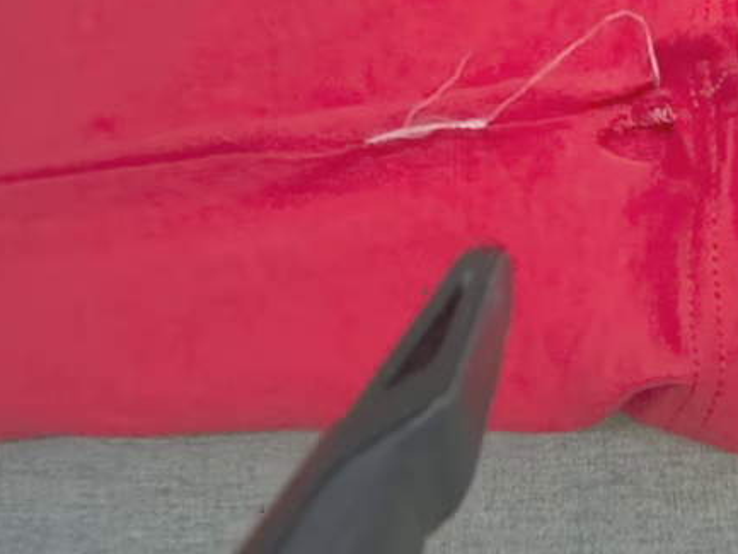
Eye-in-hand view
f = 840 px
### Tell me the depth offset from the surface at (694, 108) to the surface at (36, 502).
63 mm

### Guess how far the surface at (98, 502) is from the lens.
213 mm

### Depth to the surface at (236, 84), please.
211 mm

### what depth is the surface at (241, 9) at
214 mm

